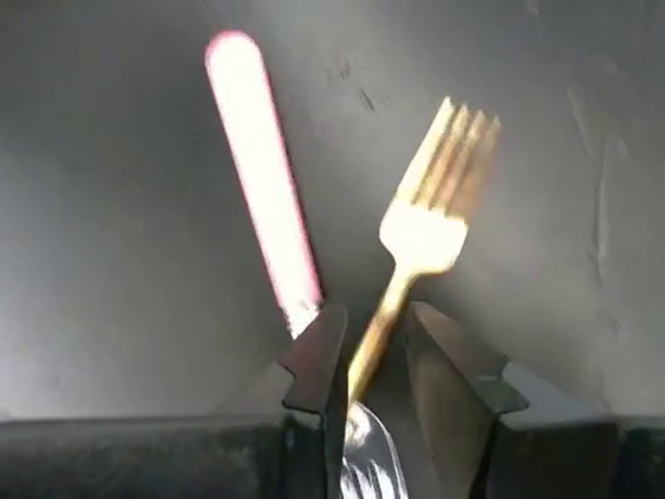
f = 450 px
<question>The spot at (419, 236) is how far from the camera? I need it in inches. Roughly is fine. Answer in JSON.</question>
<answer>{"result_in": 6}</answer>
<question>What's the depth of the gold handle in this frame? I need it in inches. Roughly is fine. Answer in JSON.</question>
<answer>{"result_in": 6}</answer>
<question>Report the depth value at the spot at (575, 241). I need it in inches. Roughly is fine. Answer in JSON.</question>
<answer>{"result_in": 6}</answer>
